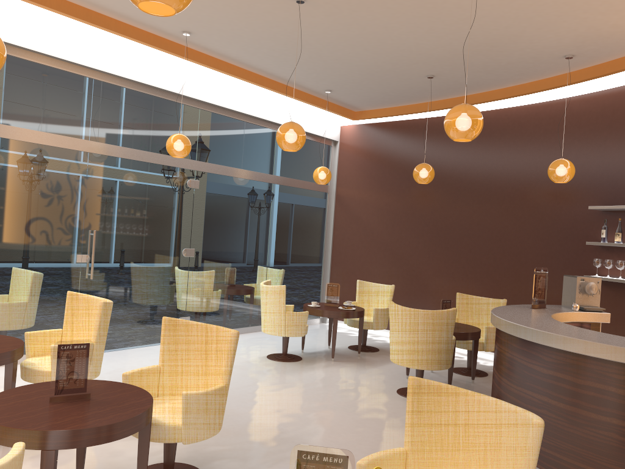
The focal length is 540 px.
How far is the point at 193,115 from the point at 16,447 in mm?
6064

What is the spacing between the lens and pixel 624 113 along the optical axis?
6.70m

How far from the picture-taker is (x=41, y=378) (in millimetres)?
4313

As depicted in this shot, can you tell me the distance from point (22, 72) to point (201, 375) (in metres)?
4.24

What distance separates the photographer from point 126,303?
7124mm

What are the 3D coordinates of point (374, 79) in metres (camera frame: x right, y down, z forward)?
(0.90, -2.26, 7.87)

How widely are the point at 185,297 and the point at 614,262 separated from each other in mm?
5686

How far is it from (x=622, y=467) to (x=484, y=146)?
5746mm

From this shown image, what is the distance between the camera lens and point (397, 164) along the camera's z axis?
956 cm

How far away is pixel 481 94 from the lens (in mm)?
8174

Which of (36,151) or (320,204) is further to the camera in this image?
(320,204)

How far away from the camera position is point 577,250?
716 centimetres

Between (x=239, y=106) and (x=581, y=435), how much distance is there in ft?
21.2

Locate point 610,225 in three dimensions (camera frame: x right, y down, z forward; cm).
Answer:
(373, -12, 677)

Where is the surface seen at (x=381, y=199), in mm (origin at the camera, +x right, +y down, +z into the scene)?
(1246, -620, 9737)

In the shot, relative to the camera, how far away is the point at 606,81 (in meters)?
6.86

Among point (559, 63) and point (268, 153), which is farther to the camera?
point (268, 153)

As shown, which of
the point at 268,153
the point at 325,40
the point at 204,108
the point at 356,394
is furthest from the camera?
the point at 268,153

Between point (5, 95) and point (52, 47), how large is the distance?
30.3 inches

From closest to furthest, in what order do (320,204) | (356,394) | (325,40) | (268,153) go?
(356,394) → (325,40) → (268,153) → (320,204)

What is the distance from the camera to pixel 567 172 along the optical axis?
625 cm

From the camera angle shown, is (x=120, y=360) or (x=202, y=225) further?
(x=202, y=225)

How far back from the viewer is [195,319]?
8.02 metres
